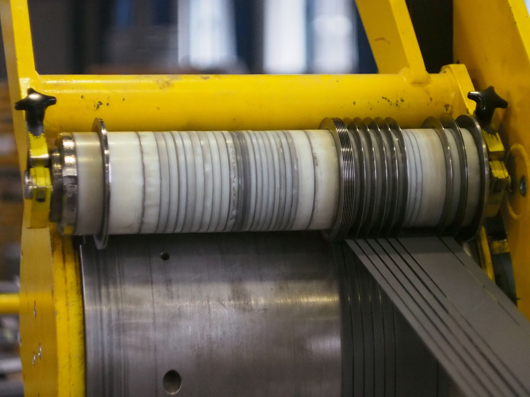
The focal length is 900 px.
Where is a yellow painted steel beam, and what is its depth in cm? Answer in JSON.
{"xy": [240, 101], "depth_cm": 132.0}
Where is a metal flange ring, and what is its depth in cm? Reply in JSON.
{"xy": [106, 185], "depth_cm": 115.0}
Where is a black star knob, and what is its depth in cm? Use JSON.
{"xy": [35, 110], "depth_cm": 117.9}
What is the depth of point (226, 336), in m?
1.224
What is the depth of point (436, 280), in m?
1.235
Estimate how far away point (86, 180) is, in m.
1.160
